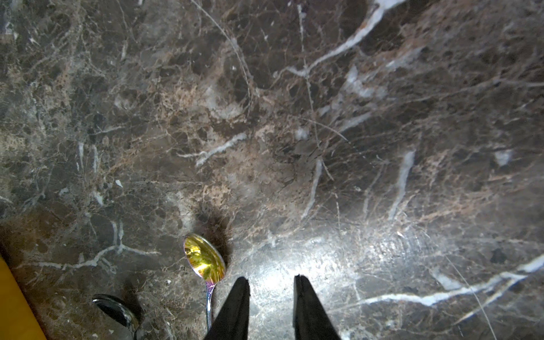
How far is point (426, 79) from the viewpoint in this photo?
0.358 ft

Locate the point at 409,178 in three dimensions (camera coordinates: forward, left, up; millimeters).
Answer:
(119, -88, -2)

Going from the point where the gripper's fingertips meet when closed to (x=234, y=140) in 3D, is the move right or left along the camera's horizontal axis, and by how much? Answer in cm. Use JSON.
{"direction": "left", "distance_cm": 2.7}

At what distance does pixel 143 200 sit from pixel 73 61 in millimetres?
127

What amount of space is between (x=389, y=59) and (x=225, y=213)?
0.481 feet

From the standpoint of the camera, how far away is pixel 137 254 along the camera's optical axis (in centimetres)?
18.4

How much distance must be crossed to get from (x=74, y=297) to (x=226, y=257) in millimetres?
208

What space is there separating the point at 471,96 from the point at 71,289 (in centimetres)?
39.2

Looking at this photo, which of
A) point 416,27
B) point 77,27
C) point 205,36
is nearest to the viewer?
point 416,27

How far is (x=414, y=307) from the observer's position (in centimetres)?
13.1

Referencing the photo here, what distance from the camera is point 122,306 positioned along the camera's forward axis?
18.4 centimetres

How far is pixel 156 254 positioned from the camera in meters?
0.178

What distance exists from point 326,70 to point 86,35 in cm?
19.7

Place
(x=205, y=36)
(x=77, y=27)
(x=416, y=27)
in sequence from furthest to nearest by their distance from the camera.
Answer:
(x=77, y=27) → (x=205, y=36) → (x=416, y=27)

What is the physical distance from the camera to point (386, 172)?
12.2cm

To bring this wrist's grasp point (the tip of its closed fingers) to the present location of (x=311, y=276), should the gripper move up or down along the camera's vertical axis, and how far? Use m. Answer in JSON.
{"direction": "down", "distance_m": 0.021}

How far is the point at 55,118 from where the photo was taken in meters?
0.181

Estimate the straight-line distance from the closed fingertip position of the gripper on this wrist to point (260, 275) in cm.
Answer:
6.6

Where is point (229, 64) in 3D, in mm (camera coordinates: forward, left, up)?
(134, 28, 72)

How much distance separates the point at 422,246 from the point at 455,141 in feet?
0.209

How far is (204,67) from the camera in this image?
13.9 cm

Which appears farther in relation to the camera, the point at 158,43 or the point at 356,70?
the point at 158,43

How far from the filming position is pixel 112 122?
0.545 ft

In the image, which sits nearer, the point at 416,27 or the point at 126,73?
the point at 416,27

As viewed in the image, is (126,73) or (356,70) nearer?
(356,70)

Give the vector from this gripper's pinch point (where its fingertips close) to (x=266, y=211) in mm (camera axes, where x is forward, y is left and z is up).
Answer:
(50, 3, 25)

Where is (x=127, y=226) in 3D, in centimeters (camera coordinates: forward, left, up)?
(18.1, 13.5, -4.6)
